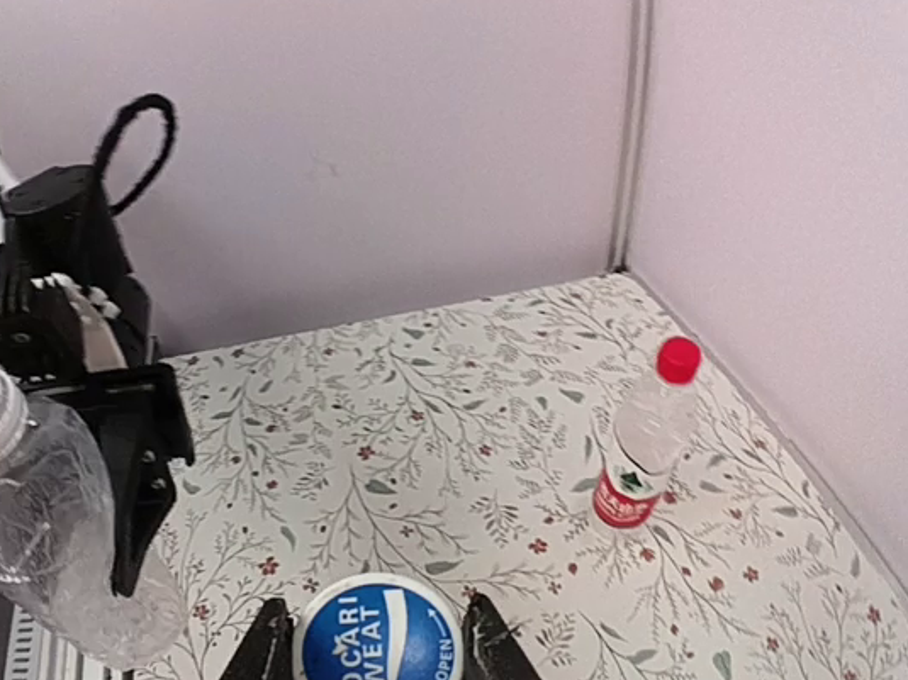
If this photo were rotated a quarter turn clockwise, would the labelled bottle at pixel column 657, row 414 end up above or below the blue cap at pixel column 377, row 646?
Below

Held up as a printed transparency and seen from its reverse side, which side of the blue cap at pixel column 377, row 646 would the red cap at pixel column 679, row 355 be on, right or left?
Left

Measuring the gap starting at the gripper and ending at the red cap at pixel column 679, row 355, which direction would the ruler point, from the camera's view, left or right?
Right

